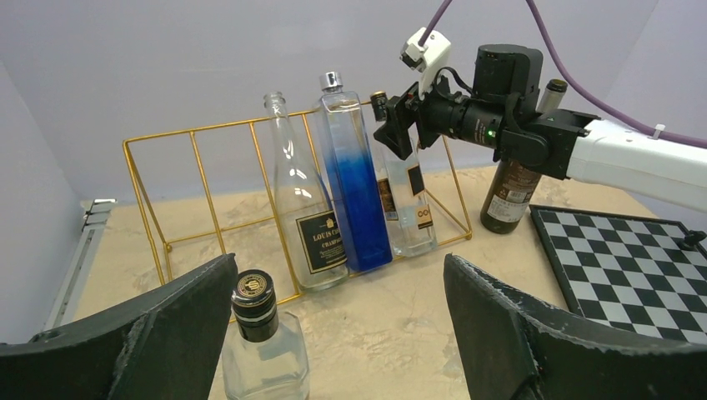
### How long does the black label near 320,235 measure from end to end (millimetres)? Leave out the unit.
79

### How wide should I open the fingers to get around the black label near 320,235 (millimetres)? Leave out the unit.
56

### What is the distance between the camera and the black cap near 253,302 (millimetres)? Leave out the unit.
229

